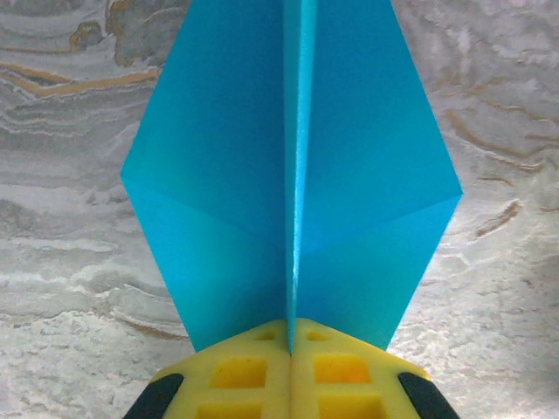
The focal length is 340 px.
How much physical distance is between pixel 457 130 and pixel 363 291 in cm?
8.8

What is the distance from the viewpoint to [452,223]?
13.4 cm

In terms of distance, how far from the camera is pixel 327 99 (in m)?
0.069

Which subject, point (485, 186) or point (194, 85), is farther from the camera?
point (485, 186)

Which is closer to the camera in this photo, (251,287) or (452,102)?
(251,287)

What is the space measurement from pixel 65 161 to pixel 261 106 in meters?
0.067

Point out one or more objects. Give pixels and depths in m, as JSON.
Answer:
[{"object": "marbled table", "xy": [70, 288], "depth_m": 0.102}, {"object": "paper plane", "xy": [218, 201], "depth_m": 0.069}]

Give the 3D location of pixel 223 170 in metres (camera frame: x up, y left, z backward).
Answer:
(0.008, 0.012, -0.068)

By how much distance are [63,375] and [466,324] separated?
0.147m

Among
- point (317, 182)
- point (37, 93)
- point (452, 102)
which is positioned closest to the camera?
point (317, 182)

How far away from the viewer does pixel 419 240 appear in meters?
0.072

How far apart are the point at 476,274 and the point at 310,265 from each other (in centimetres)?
10.1

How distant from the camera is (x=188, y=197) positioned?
0.069 meters

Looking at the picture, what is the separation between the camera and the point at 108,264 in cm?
10.4

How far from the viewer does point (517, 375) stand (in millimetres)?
149

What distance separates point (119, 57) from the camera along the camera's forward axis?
10.0cm

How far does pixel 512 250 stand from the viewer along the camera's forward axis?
143 millimetres

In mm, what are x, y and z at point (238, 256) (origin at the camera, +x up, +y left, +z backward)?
(-10, 10, -73)
